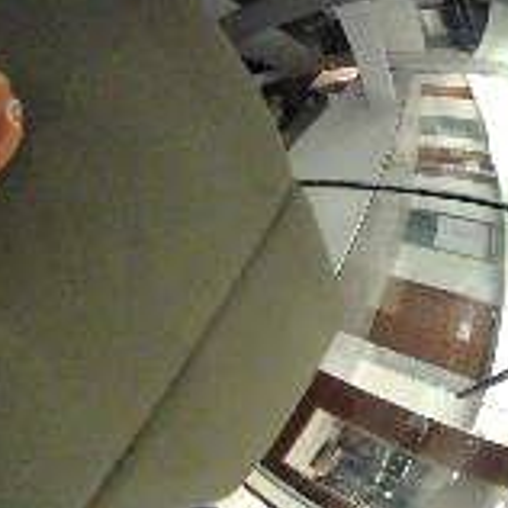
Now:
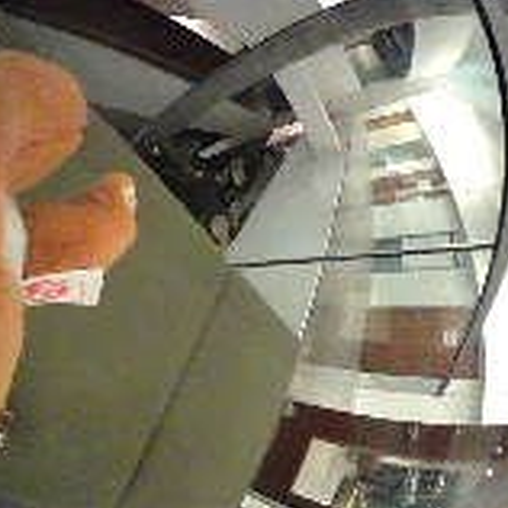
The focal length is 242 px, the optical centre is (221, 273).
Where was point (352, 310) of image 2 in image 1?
[375, 273]
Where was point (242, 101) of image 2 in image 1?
[294, 33]
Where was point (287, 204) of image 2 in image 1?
[324, 144]
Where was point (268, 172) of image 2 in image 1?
[311, 112]
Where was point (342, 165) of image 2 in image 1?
[395, 120]
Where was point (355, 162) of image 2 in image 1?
[406, 122]
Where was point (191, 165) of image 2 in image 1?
hidden
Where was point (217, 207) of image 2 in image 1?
hidden
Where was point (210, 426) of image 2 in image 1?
[214, 410]
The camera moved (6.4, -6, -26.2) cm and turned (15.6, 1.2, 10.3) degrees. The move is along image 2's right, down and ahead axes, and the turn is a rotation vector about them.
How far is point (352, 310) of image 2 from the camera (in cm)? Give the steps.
Same point in image 1: (375, 273)
Lens distortion: too large to triangulate
Depth ~ 208.9 cm
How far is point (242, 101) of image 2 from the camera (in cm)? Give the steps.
Same point in image 1: (294, 33)
Lens distortion: too large to triangulate
Depth ~ 515.9 cm
